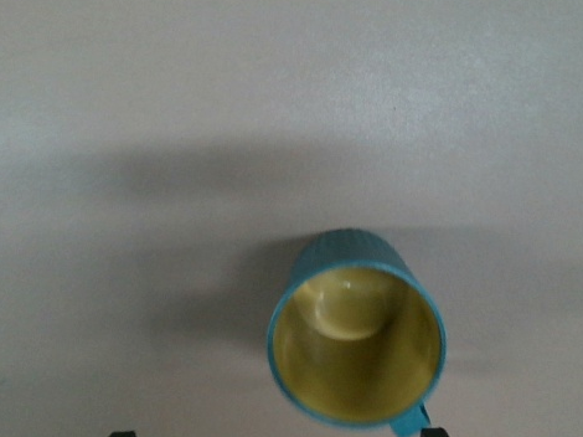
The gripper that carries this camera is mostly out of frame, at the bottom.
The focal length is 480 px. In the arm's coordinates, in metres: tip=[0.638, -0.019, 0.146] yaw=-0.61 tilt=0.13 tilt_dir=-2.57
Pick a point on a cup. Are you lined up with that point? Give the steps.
Cup: pixel (356, 339)
Going straight down, the gripper lands at: (305, 299)
Error right in the picture ~ 0.032 m
Error up in the picture ~ -0.026 m
Picture right, in the arm's axes = (cos(yaw), sin(yaw)) = (cos(-0.61), sin(-0.61)) = (0.820, -0.573)
Picture up, in the arm's axes = (-sin(yaw), cos(yaw)) = (0.573, 0.820)
Move = error right * picture right + error up * picture up = 0.032 * (0.820, -0.573) + (-0.026) * (0.573, 0.820) = (0.011, -0.040) m
Goal = tip + move = (0.638, -0.019) + (0.011, -0.040) = (0.649, -0.059) m
Distance to move = sqrt(0.011**2 + (-0.040)**2) = 0.041 m
Lined up (within 0.02 m)? 0.041 >= 0.02, so no
